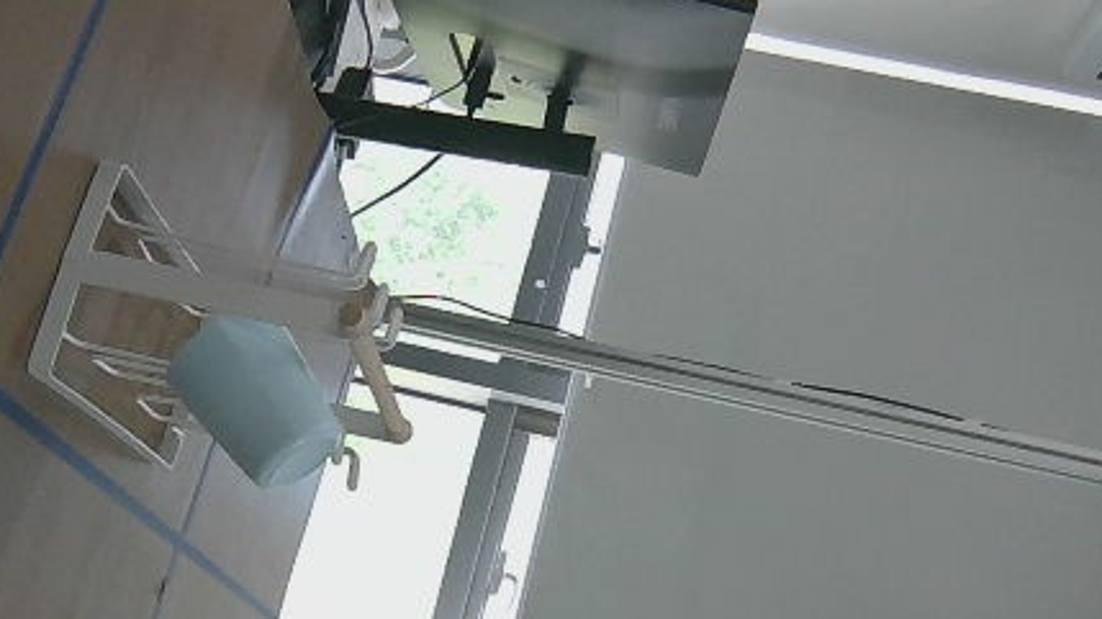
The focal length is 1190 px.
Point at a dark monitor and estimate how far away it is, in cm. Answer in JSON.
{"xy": [617, 57], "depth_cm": 106.6}
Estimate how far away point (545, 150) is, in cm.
118.2
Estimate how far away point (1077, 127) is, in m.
2.702
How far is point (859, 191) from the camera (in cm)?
272.7
